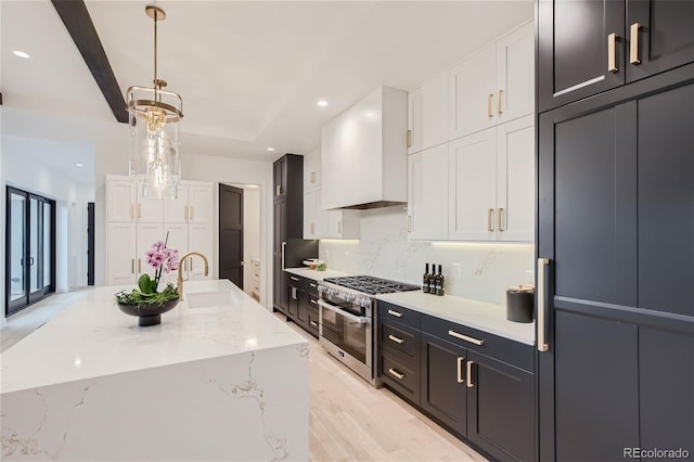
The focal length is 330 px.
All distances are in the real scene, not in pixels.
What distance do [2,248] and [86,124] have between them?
115 inches

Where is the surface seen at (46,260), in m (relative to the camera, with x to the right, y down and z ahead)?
(-6.81, 0.67, 7.41)

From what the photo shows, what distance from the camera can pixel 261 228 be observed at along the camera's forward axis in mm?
5867

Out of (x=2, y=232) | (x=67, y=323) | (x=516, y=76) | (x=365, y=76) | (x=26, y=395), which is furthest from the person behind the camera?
(x=2, y=232)

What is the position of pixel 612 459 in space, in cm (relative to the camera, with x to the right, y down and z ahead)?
(109, 94, 135)

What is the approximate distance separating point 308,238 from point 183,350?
3778 millimetres

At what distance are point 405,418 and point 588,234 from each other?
6.13 ft

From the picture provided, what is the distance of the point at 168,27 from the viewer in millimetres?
2328

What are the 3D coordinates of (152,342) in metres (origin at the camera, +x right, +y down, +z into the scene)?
(-0.85, 0.48, 1.43)

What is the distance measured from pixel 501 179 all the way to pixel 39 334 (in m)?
2.65

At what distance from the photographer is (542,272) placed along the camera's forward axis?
5.10ft

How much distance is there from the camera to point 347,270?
456 centimetres

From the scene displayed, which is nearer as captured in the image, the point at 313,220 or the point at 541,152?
the point at 541,152

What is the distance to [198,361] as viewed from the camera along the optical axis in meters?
1.22

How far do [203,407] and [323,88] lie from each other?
2587mm

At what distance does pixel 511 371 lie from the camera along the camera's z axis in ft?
5.89

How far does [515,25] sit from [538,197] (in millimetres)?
1175

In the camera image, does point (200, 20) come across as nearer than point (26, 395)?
No

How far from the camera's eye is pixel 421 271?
321 centimetres

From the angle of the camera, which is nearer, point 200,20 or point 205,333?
point 205,333

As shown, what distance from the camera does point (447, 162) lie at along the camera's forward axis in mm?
2553

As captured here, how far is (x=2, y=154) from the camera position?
4902 mm

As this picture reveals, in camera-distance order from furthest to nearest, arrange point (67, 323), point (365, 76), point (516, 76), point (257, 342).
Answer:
point (365, 76) > point (516, 76) > point (67, 323) > point (257, 342)
